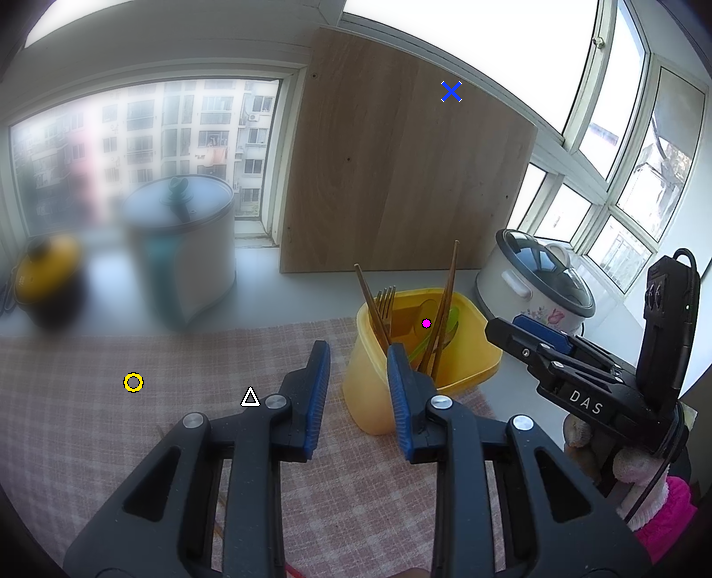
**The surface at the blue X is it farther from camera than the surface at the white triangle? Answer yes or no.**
yes

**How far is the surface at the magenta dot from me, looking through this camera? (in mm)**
318 millimeters

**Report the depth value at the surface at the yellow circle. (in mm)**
233 millimeters

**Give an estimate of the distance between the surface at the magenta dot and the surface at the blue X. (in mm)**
396 millimeters

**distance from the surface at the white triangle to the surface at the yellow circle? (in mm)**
155 millimeters

